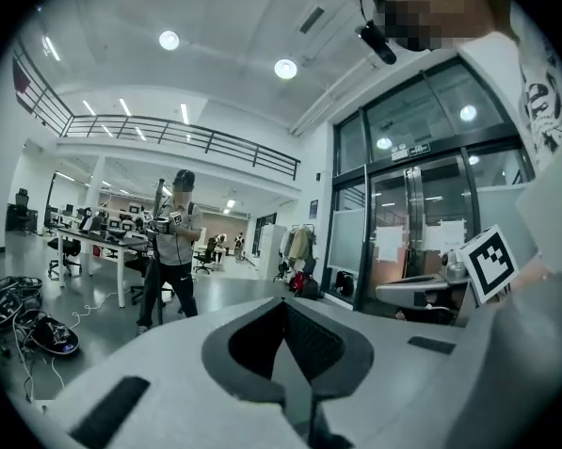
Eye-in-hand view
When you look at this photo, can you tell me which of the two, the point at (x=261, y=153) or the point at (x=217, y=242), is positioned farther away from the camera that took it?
the point at (x=217, y=242)
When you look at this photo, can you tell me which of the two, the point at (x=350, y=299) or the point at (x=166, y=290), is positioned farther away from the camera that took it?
the point at (x=350, y=299)
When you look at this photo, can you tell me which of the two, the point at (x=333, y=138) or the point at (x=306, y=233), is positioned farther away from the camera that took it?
the point at (x=333, y=138)
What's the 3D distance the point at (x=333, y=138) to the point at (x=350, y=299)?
4.04 m
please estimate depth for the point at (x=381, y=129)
2.36 m
